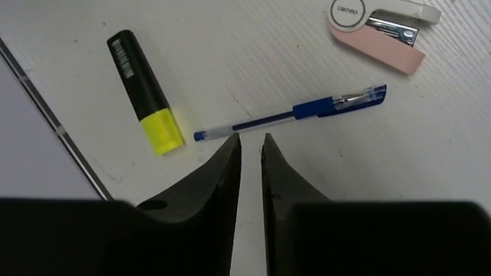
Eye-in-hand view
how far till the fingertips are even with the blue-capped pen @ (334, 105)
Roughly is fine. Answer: Estimated 7cm.
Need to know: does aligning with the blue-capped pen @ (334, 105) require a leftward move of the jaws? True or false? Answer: false
